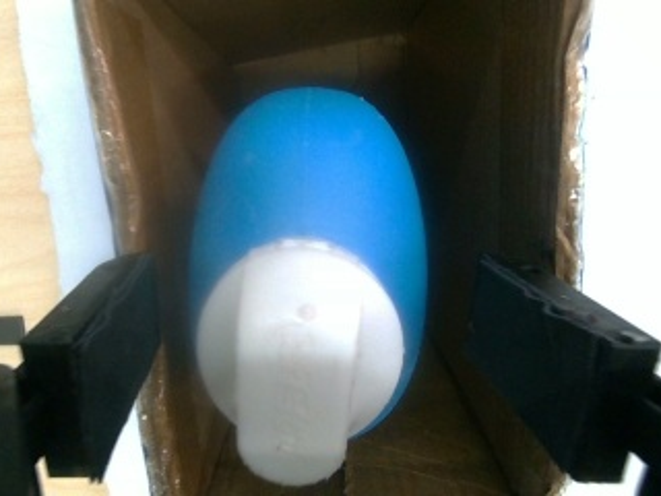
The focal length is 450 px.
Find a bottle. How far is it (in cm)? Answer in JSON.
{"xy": [308, 259], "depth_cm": 6.7}
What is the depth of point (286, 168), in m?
0.080
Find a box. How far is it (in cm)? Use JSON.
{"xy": [461, 65], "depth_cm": 14.4}
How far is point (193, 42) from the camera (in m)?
0.162
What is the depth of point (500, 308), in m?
0.081
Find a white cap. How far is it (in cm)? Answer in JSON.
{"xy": [300, 348], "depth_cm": 6.3}
